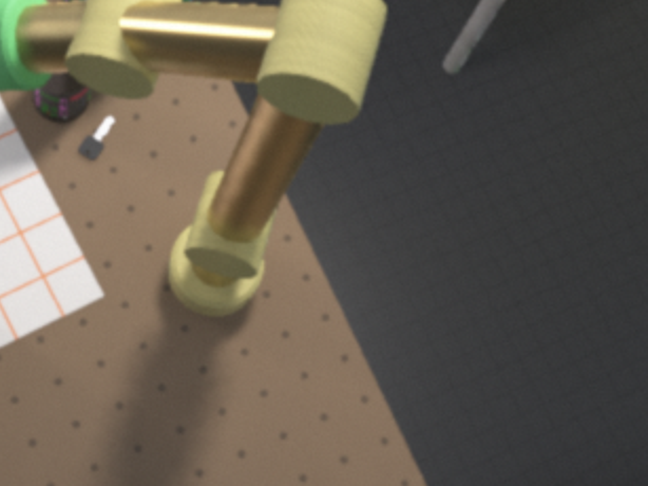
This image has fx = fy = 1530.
Along the optical axis, the spot at pixel x=615, y=470 is offset behind the spot at pixel x=58, y=298 by 1.02 metres.
From where the picture was taken, the spot at pixel x=298, y=298 is about 1.34 metres away.
The z-distance from the camera to the spot at pixel x=224, y=292 is 1.29 metres.
Depth comparison of the spot at pixel x=317, y=417 and the spot at pixel x=385, y=62: the farther is the spot at pixel x=385, y=62.
Between the spot at pixel x=317, y=417 and the spot at pixel x=615, y=470, the distance is 1.12 metres.
The Euclidean distance from the spot at pixel x=176, y=244 to the spot at pixel x=224, y=292 measures 0.06 metres.
Measured from the camera, the spot at pixel x=176, y=244 is 1.30 metres away.
